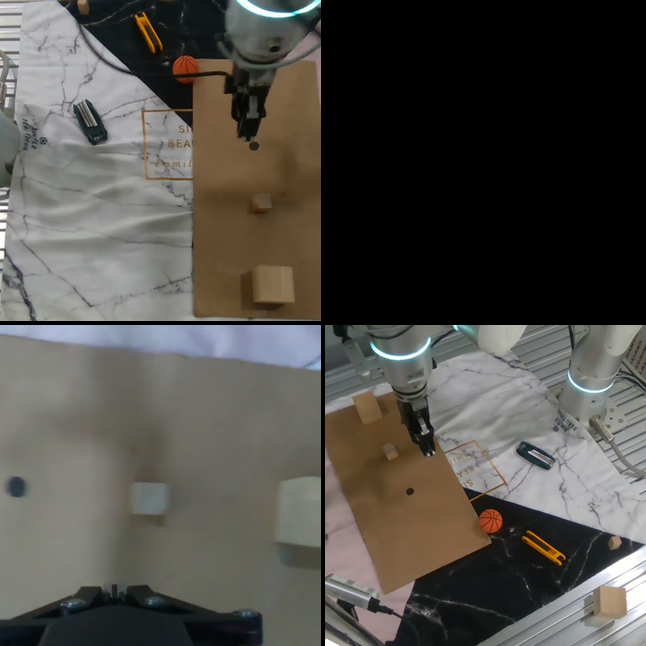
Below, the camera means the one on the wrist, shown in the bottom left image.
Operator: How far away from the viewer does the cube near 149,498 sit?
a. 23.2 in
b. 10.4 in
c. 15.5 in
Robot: c
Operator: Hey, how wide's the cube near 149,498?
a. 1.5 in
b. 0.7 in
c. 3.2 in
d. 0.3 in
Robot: a
